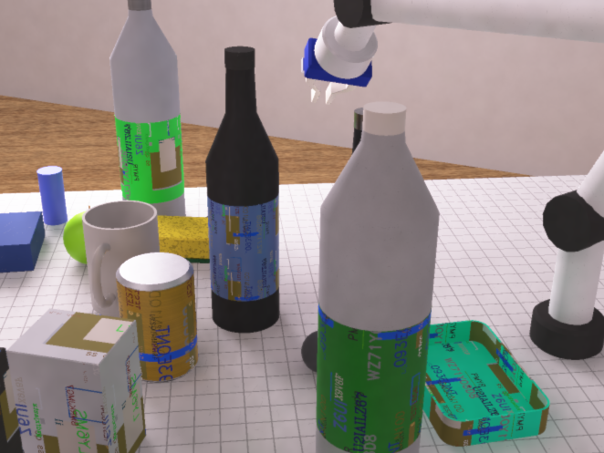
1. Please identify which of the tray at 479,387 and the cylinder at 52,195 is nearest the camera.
the tray
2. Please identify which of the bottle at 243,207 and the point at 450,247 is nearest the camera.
the bottle at 243,207
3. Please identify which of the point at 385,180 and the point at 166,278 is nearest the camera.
the point at 385,180
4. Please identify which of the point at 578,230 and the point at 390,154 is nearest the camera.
the point at 390,154
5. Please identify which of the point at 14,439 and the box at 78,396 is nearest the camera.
the point at 14,439
